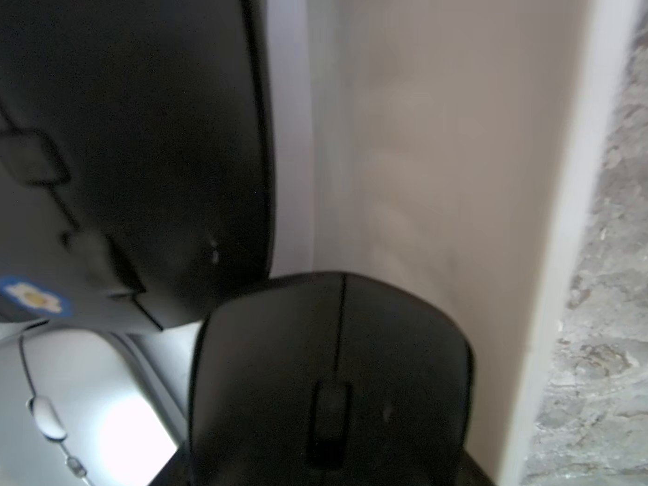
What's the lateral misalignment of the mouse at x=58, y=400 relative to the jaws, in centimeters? 7.9 cm left
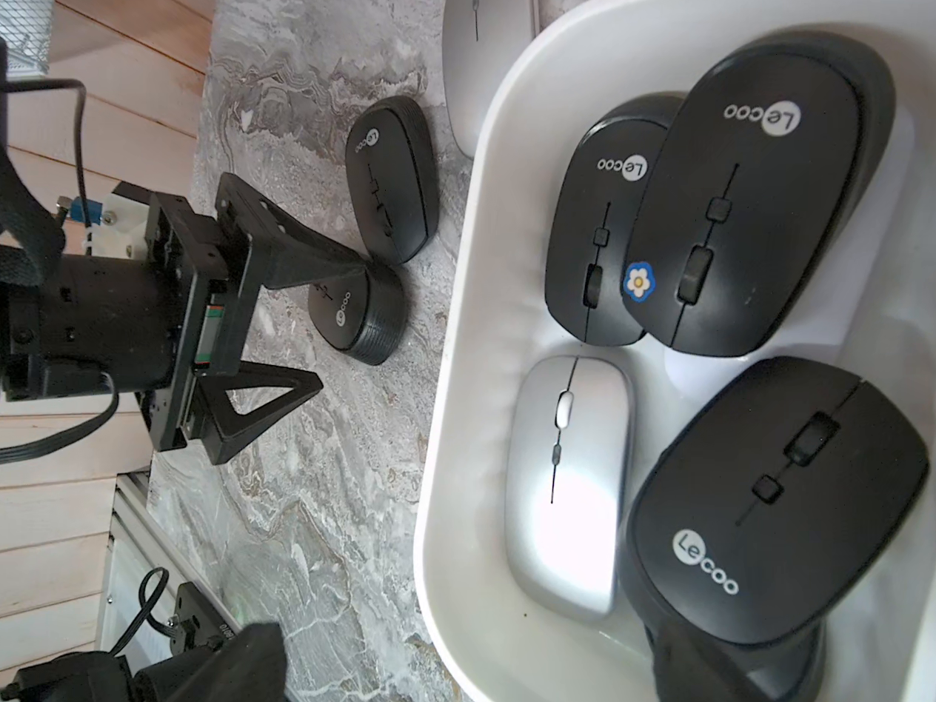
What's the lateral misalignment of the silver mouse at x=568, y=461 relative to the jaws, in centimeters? 3.9 cm right
